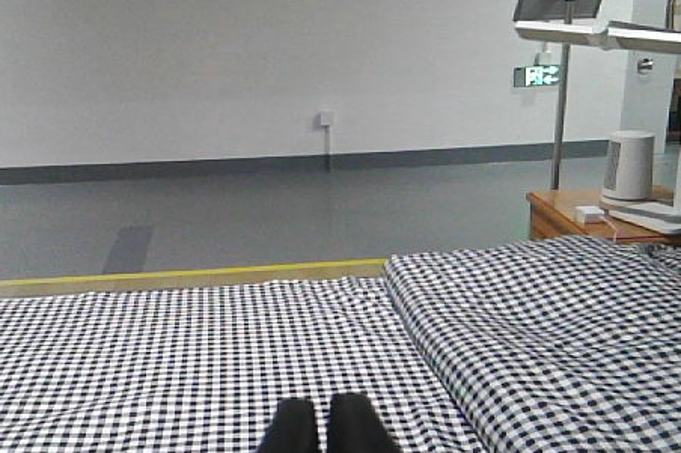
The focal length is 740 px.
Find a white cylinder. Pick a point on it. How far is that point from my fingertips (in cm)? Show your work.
Where the fingertips would meet: at (325, 449), depth ≈ 12.0 cm
White cylinder: at (629, 181), depth ≈ 197.4 cm
Forward = object depth - fingertip depth = 197.4 - 12.0 = 185.4 cm
Right of the fingertips ≈ 80.1 cm
Down from the fingertips ≈ -24.7 cm
Total distance = √(forward² + right² + down²) = √(185.4² + 80.1² + (-24.7)²) = 203.5 cm
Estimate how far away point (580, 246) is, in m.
1.429
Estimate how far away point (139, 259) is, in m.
3.245
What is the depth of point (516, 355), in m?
1.035
